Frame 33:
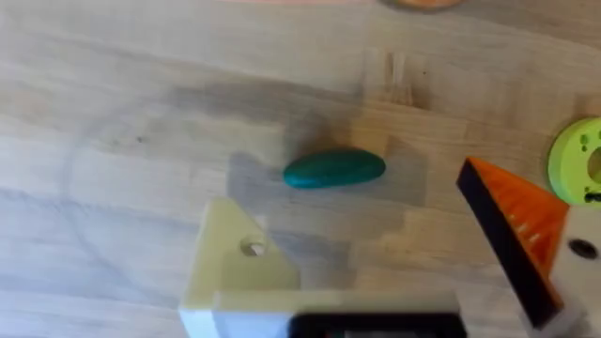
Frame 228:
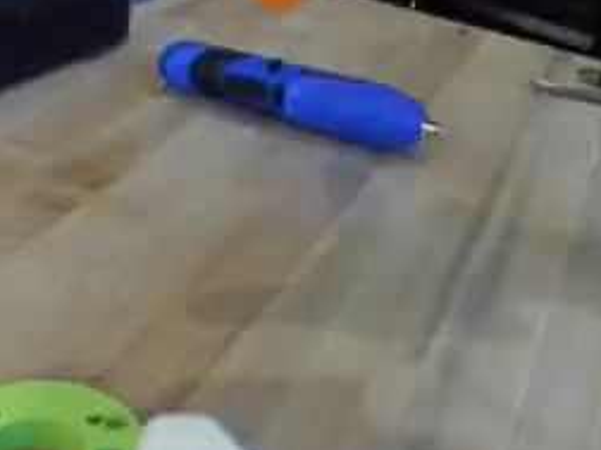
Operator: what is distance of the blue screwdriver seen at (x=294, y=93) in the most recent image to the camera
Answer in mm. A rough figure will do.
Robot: 648
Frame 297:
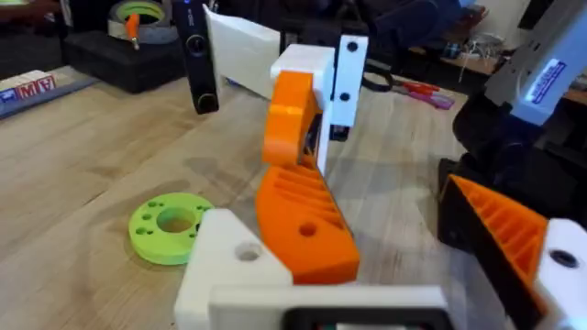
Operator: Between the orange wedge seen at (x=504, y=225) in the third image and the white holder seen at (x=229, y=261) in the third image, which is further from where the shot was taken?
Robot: orange wedge
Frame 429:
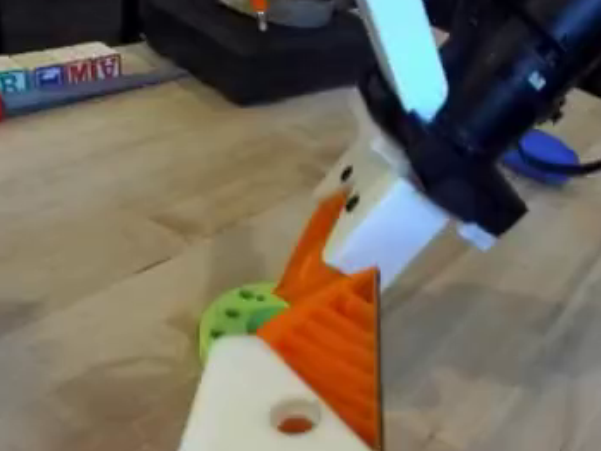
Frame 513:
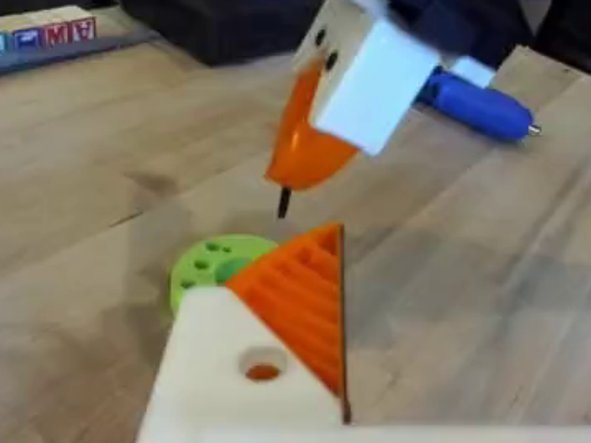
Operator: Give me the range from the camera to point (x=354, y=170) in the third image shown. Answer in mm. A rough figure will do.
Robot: 507
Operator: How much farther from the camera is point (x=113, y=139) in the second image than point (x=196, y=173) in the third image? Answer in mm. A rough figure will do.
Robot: 177
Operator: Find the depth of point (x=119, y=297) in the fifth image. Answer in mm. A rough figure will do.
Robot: 370
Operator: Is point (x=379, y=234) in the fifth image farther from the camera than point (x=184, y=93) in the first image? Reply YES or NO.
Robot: YES
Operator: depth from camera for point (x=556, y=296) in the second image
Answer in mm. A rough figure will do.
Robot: 517
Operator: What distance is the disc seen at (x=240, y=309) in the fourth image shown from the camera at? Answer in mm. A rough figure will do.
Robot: 381
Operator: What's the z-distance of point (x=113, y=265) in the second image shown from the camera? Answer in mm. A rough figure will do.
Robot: 491
